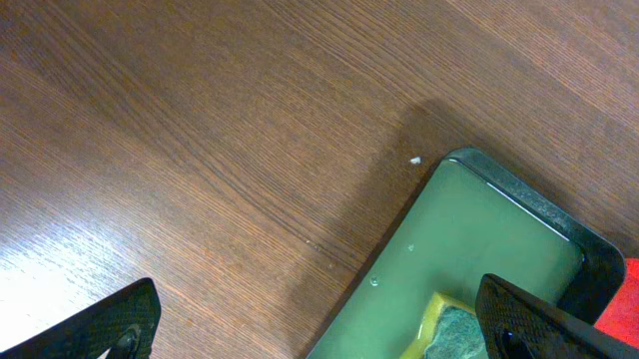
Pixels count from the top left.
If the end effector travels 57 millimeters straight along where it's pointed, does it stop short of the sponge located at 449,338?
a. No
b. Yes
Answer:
b. Yes
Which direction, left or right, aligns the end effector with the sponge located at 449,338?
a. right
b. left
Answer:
a. right
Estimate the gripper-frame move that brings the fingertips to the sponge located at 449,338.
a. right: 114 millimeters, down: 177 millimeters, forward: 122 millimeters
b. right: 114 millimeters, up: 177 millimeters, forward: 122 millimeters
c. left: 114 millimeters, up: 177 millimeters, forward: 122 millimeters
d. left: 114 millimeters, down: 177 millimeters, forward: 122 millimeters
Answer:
a. right: 114 millimeters, down: 177 millimeters, forward: 122 millimeters
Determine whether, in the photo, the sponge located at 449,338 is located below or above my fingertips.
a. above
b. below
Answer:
b. below
